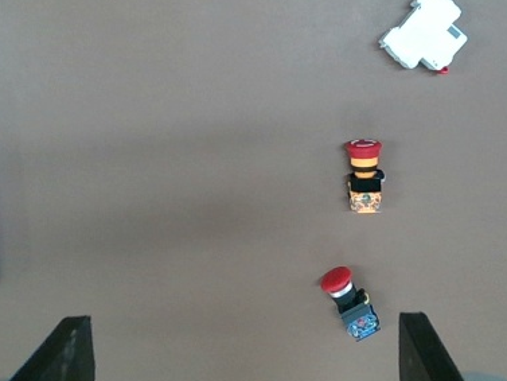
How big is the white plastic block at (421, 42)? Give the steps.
Real span ≈ 8.0 cm
Edge pixels: (403, 65), (455, 4)
Span in pixels = √((455 − 403)² + (65 − 4)²) = 80 px
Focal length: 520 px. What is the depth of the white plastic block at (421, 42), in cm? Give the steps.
Depth = focal length × real span / span in pixels = 520 × 8.0 / 80 = 52.0 cm
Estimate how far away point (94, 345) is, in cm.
63.1
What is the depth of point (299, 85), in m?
0.579
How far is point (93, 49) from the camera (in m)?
0.581
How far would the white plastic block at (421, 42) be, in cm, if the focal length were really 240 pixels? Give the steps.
Depth = focal length × real span / span in pixels = 240 × 8.0 / 80 = 24.0 cm
